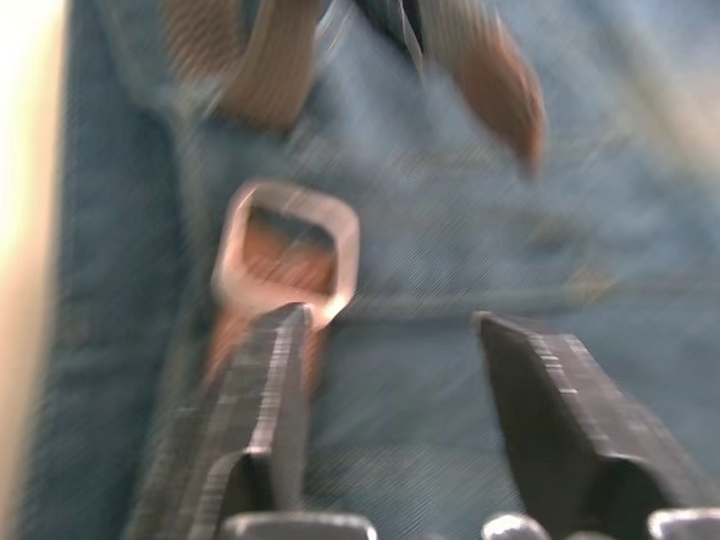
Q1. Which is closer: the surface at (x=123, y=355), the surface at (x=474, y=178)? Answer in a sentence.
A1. Of the surface at (x=123, y=355) and the surface at (x=474, y=178), the lower depth value goes to the surface at (x=123, y=355).

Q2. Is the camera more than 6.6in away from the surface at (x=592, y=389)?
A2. No.

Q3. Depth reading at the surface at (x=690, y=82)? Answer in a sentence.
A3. In camera coordinates, the surface at (x=690, y=82) has a depth of 11.7in.

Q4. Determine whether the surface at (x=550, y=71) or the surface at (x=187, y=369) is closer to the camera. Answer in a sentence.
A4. Out of the surface at (x=550, y=71) and the surface at (x=187, y=369), closest to the camera is the surface at (x=187, y=369).

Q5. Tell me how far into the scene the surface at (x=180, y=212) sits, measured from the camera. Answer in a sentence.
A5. The surface at (x=180, y=212) appears at a camera distance of 6.5in.

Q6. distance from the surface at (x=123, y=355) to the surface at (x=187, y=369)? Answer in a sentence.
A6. In the real scene, the surface at (x=123, y=355) and the surface at (x=187, y=369) are separated by 0.8in, point to point.

